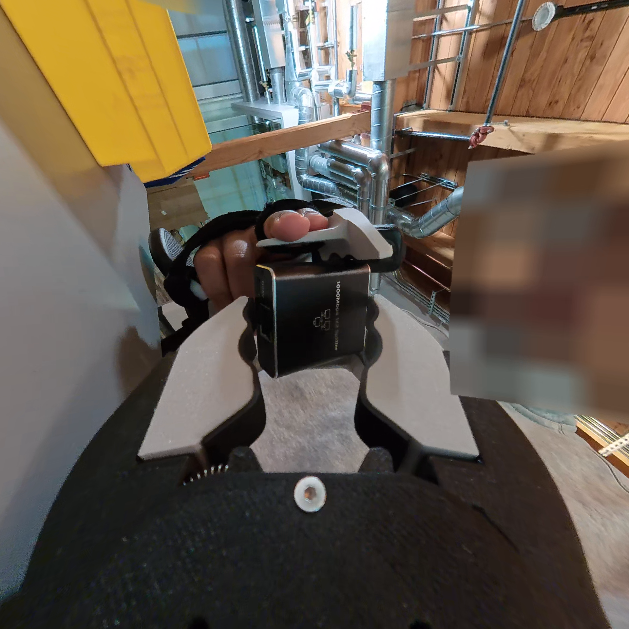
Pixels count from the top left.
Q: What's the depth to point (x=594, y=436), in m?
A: Approx. 2.101 meters
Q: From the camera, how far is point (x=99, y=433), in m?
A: Approx. 0.064 meters
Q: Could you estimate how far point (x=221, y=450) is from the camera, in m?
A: Approx. 0.066 meters
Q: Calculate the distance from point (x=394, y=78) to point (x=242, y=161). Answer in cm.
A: Approx. 150.9 centimeters
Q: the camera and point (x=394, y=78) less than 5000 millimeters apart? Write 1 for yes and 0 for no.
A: 1
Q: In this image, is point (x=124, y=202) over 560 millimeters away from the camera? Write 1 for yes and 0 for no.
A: 0
